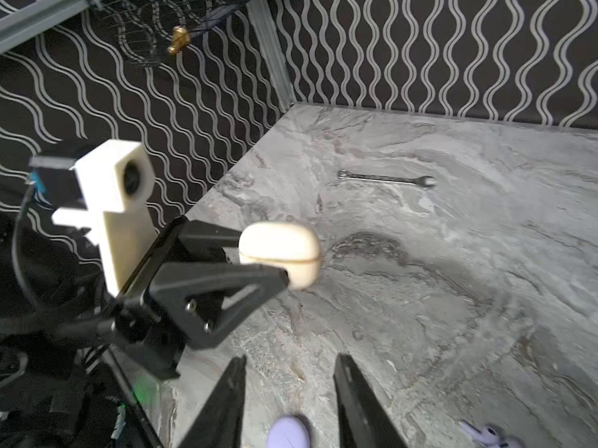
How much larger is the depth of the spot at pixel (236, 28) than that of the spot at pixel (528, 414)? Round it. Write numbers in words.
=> Thirty-nine centimetres.
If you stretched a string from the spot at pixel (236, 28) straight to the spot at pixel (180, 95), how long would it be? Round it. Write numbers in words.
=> Twenty-three centimetres.
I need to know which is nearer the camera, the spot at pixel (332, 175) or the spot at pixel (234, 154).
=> The spot at pixel (332, 175).
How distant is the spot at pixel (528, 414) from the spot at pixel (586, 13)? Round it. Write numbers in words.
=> Fifty-one centimetres.
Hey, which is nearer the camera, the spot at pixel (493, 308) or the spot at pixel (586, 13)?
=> The spot at pixel (493, 308).
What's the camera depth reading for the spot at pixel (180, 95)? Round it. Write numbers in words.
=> Sixty-one centimetres.
